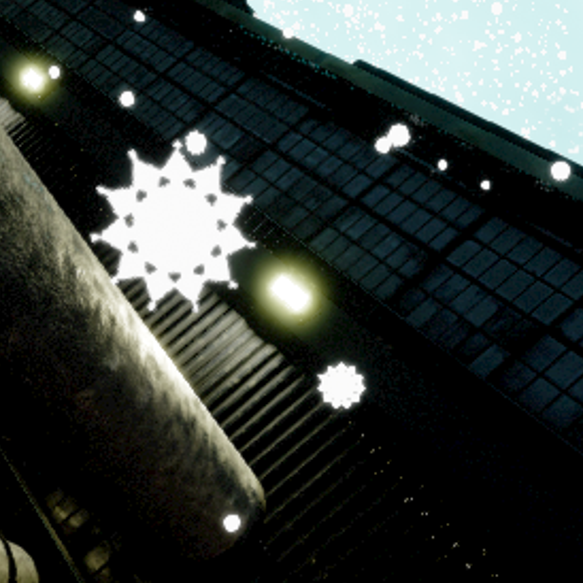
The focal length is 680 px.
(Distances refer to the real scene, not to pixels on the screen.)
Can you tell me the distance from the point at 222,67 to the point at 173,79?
70cm

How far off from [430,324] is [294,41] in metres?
4.30

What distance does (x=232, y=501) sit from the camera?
4867 mm

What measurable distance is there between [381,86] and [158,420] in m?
5.48

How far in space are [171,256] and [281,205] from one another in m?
7.08

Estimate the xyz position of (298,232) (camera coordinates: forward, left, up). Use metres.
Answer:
(7.56, -0.02, 0.55)

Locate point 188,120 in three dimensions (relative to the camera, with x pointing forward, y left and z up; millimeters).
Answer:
(9159, 1394, 2105)

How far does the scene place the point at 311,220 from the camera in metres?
7.62

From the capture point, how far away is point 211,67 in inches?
381

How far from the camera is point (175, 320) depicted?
7.06 meters

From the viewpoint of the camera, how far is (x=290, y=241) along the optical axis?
732 cm

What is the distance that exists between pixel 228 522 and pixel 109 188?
542 centimetres

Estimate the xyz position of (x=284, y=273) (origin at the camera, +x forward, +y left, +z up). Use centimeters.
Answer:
(683, 12, 12)

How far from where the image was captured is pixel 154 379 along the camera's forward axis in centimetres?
370

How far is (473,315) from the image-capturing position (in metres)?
6.46

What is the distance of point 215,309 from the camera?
276 inches

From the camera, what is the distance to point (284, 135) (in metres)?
8.52
